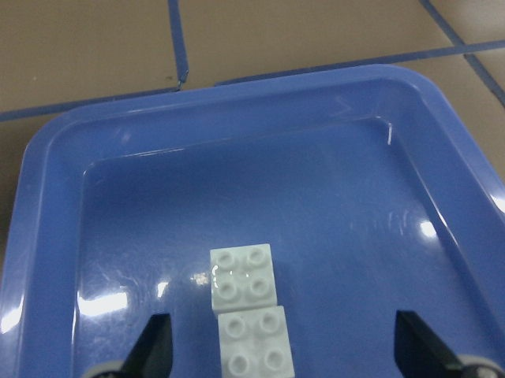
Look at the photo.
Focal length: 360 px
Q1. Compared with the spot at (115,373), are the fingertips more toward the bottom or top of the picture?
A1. top

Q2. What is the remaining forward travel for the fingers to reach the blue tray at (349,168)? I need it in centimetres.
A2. 9 cm

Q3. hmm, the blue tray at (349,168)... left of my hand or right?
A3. right

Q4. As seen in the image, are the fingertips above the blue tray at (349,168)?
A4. no

